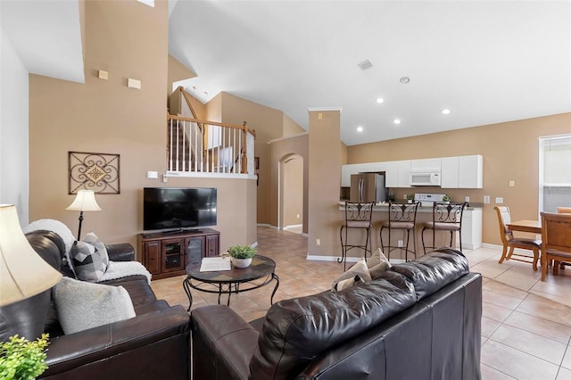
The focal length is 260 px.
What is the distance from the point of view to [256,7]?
4.21 meters

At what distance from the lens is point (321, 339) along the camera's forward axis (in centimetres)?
85

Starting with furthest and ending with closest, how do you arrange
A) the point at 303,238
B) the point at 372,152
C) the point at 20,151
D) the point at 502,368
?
the point at 372,152, the point at 303,238, the point at 20,151, the point at 502,368

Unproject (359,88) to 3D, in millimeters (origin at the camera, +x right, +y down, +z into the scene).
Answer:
(1554, -2112, 5469)

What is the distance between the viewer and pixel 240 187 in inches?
196

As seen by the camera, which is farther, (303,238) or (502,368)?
(303,238)

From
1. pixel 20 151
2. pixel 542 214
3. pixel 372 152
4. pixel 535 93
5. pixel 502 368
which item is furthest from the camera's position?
pixel 372 152

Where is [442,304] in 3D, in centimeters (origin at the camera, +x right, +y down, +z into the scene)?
(77, 56, 129)

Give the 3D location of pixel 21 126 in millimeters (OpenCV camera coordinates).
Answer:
(-2951, -714, 2936)

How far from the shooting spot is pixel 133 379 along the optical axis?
1271 millimetres

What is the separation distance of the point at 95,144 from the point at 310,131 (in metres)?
3.27

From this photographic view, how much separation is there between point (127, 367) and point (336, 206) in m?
3.78

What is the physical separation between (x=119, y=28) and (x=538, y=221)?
291 inches

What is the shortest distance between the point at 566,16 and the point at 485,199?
3.43 meters

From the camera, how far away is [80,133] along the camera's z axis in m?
3.54

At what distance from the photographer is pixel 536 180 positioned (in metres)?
4.96

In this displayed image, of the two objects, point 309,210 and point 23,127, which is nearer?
point 23,127

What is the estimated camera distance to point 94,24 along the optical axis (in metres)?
3.60

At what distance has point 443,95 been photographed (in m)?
5.04

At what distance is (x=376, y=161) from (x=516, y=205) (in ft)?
10.7

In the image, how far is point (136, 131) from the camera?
390 centimetres

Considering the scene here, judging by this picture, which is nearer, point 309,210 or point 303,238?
point 309,210

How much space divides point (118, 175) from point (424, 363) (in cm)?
411
